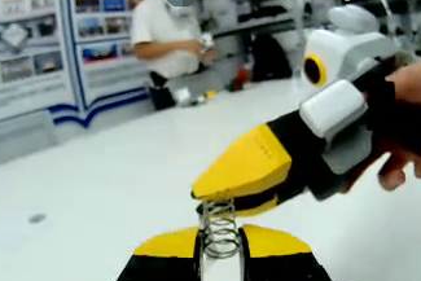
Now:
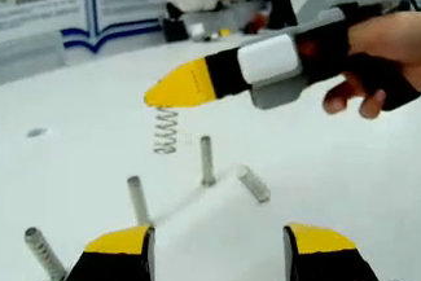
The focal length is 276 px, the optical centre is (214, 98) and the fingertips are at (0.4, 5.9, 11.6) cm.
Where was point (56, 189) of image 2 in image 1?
[64, 275]
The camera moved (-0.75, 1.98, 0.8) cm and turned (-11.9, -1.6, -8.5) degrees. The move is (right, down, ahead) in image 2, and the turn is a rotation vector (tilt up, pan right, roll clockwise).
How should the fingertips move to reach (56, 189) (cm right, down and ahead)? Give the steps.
Match in image 1: (64, 275)
Lens distortion: too large to triangulate
Estimated depth ≈ 27.9 cm
Right of the camera ≈ -19.0 cm
Down from the camera ≈ 11.0 cm
Offset = (right, down, depth) − fingertips = (-19.0, 11.0, 27.9) − (0.4, 5.9, 11.6) = (-19.4, 5.1, 16.3) cm
Would closing now pinch that exact spot? no
